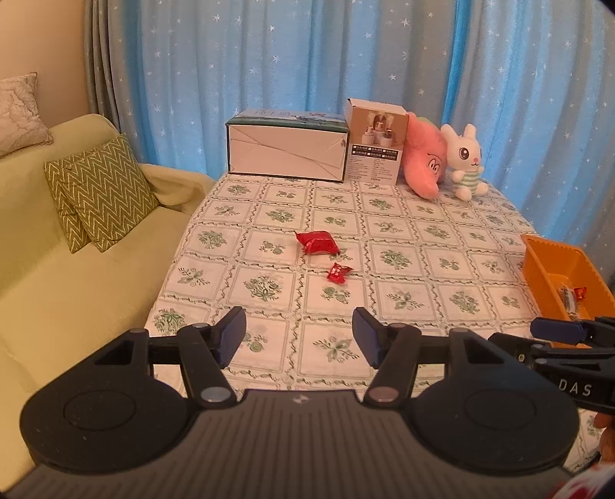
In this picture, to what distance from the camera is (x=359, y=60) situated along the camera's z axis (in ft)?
2.498

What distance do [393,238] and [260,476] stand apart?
49.5 centimetres

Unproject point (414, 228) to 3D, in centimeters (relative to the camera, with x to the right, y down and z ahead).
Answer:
(22.2, -2.7, 52.9)

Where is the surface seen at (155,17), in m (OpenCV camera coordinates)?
(-0.609, -0.944, 0.807)

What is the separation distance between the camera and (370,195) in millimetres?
623

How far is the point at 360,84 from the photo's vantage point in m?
0.816

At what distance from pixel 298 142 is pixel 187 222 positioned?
67.8 centimetres

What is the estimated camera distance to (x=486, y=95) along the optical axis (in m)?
0.652

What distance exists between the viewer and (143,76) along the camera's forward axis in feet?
3.256

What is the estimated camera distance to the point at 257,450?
0.044m

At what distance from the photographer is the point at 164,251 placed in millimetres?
946

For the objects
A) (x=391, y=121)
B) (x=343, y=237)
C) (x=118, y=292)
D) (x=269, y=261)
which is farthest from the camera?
(x=118, y=292)

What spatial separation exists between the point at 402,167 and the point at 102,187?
104.9 centimetres

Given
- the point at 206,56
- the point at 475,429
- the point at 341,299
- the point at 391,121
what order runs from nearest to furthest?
the point at 475,429
the point at 341,299
the point at 391,121
the point at 206,56

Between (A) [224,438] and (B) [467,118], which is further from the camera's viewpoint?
(B) [467,118]

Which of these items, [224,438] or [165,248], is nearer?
[224,438]

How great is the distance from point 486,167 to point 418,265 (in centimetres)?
65.4

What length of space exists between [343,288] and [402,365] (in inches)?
13.17

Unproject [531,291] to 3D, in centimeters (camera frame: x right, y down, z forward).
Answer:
(43.0, 9.0, 40.0)

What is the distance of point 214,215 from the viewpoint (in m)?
0.522

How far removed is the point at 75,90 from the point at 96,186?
665 mm

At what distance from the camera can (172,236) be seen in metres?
1.017

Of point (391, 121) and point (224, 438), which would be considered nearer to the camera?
point (224, 438)
